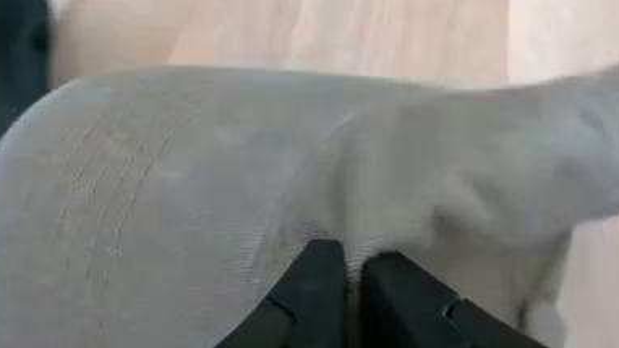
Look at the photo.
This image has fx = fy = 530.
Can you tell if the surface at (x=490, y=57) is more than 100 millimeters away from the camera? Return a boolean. True
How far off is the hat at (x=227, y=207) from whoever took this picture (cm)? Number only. 12.7
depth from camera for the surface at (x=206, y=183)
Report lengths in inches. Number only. 5.1
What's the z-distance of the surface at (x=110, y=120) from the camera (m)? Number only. 0.140
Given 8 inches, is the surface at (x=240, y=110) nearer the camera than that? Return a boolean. True
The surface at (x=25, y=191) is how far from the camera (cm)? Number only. 13.1
